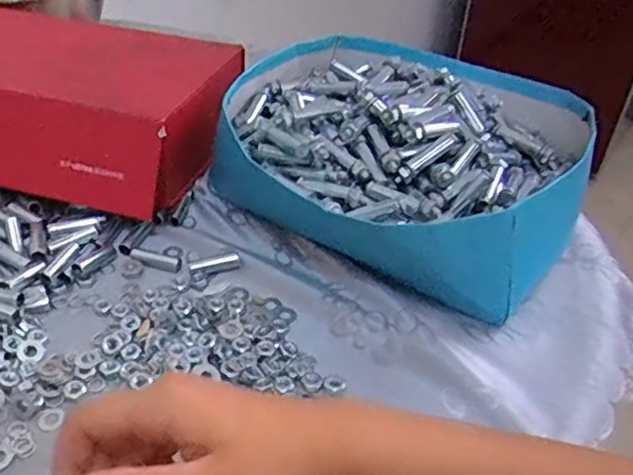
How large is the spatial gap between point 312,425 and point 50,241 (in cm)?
30.8

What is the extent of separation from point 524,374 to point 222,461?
0.835 feet

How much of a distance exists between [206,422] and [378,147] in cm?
30.1

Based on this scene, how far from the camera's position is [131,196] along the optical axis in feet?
1.633

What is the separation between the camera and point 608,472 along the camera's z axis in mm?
320

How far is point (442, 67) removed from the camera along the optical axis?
2.032 feet

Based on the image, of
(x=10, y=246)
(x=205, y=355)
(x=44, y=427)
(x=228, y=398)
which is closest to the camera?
(x=228, y=398)

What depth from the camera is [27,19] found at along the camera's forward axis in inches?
25.36

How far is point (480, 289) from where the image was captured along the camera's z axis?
0.440 metres

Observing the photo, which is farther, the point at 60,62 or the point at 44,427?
the point at 60,62

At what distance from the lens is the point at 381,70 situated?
59.6 centimetres

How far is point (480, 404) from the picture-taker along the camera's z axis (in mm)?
402

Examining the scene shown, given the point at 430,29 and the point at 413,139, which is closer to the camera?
the point at 413,139

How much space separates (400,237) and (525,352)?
123 mm

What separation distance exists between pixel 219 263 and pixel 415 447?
9.62 inches

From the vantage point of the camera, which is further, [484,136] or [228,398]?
[484,136]

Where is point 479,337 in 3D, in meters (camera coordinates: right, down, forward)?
(0.115, 0.071, 0.447)

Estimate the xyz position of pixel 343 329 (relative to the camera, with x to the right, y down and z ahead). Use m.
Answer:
(0.019, 0.066, 0.447)

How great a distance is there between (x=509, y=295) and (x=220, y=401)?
0.848ft

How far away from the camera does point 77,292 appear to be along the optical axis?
0.459 metres

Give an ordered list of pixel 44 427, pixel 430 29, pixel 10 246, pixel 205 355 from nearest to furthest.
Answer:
pixel 44 427
pixel 205 355
pixel 10 246
pixel 430 29

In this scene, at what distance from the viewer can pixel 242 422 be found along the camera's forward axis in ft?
0.834

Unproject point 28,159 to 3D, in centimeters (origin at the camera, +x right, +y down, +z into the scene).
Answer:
(-23.4, -6.3, 50.8)
